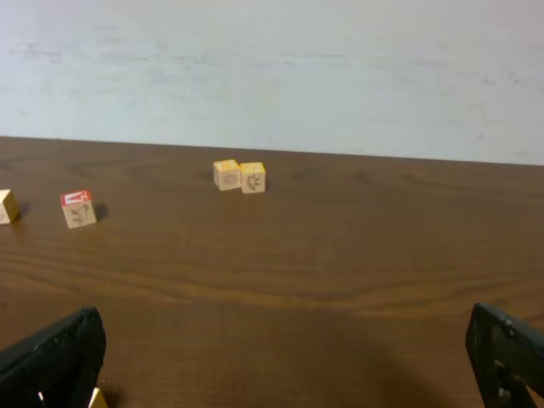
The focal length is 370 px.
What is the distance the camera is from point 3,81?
57.6 cm

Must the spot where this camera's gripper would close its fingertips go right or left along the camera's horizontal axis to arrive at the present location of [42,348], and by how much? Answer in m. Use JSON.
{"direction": "left", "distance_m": 0.047}

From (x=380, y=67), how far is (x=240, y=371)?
1.422 feet

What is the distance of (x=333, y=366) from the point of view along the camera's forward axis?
0.27 meters

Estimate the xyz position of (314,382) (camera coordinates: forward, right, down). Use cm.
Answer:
(25.6, 3.0, 12.5)

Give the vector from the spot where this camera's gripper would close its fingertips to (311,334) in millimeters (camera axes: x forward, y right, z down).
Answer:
(197, 30, 69)

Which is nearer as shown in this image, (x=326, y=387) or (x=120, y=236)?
(x=326, y=387)

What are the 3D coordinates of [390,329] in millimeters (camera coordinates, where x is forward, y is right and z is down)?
(295, 96, 101)

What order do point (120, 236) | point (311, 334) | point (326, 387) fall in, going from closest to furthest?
point (326, 387) < point (311, 334) < point (120, 236)

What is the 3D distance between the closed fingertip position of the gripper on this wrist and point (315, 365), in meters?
0.19

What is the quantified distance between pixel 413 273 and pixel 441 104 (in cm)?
29.5

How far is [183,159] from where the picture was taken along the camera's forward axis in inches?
22.02

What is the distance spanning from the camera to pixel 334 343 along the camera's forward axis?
0.28m

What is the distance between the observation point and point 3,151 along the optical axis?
57.4 centimetres

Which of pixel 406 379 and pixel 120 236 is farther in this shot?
pixel 120 236

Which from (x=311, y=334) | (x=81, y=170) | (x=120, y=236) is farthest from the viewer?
(x=81, y=170)

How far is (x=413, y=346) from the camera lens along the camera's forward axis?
0.28 meters

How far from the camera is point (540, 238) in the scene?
40.3 centimetres

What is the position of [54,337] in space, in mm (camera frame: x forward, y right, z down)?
(77, -45, 28)

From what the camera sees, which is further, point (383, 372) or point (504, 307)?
point (504, 307)

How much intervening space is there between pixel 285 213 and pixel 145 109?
0.30 m

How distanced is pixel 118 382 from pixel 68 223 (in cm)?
21.5

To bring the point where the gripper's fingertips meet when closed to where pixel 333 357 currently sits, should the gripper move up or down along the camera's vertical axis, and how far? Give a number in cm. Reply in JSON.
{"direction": "down", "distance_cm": 8.0}

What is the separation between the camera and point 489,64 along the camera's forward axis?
49.2cm

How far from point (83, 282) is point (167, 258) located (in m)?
0.08

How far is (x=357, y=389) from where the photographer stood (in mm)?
251

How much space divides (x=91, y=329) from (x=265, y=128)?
0.51m
